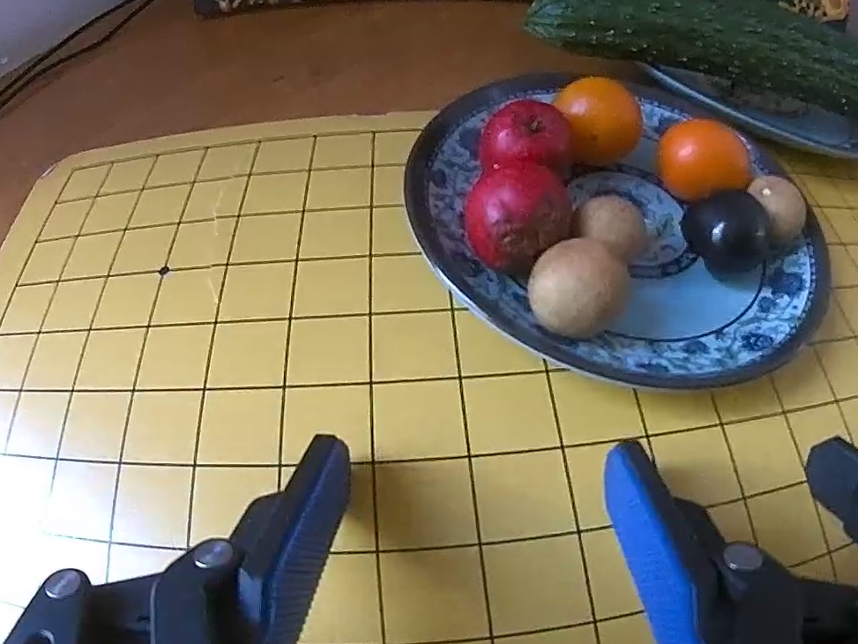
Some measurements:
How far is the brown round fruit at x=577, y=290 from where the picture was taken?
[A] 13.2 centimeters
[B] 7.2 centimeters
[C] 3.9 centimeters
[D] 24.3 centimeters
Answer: A
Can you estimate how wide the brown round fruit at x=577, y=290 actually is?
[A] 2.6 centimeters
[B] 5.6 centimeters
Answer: A
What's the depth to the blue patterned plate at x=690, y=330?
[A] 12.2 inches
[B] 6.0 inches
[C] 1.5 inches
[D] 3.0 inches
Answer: B
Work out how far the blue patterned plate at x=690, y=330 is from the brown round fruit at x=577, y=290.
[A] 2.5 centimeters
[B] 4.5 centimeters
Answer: B
